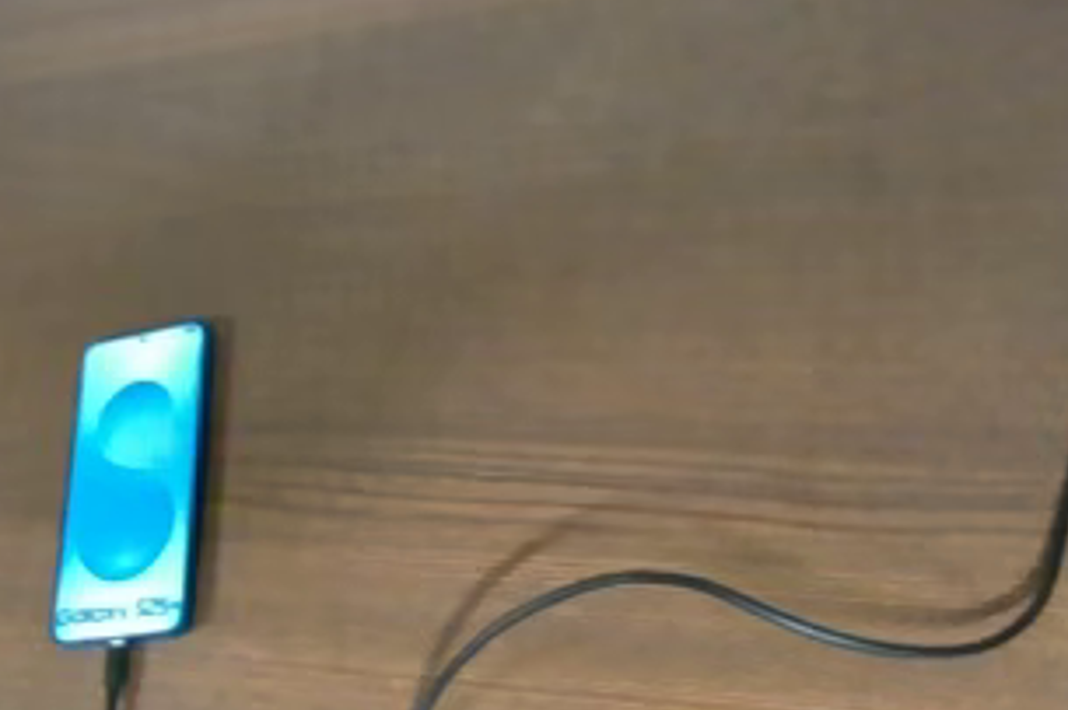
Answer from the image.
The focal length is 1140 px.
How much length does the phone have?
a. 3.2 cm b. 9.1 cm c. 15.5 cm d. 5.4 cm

c

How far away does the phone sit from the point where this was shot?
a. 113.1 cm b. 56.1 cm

b

